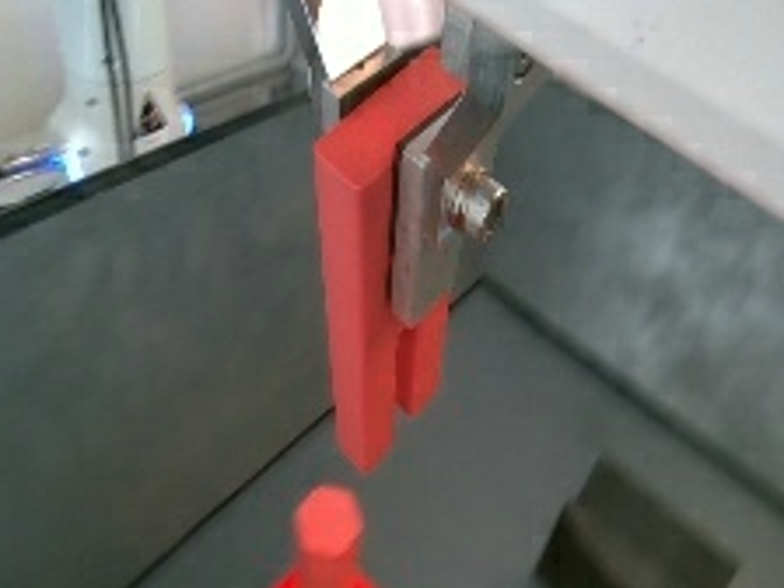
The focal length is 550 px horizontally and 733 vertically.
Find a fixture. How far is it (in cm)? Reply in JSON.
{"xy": [642, 568], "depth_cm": 45.4}
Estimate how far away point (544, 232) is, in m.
0.638
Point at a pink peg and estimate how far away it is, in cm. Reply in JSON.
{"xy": [330, 579], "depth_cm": 28.4}
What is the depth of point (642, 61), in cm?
6.5
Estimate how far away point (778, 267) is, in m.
0.535
